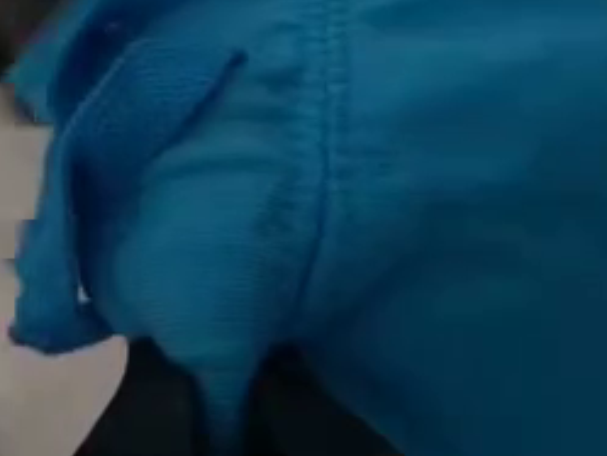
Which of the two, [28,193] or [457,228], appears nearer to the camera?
[457,228]

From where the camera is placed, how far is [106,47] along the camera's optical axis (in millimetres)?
110

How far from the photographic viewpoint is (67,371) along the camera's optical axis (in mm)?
421

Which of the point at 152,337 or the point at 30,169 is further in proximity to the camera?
the point at 30,169

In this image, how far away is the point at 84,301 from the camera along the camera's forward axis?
0.11 m

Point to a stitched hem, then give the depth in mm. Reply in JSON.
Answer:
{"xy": [291, 315], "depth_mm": 98}

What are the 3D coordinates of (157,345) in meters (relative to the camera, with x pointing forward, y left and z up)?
(0.096, 0.018, -0.014)

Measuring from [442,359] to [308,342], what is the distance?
0.02 meters

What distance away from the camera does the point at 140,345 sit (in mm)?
100

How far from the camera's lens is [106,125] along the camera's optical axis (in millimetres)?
104

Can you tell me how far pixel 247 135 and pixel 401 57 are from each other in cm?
2.2

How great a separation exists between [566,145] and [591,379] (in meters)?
0.03

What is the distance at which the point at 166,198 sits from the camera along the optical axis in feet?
0.33

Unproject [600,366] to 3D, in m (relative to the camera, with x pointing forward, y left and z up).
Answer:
(0.118, -0.039, -0.019)

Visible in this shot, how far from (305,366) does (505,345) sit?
2.7cm

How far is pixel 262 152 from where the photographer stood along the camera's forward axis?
10.2cm

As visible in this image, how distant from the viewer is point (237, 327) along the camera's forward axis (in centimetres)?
9.4
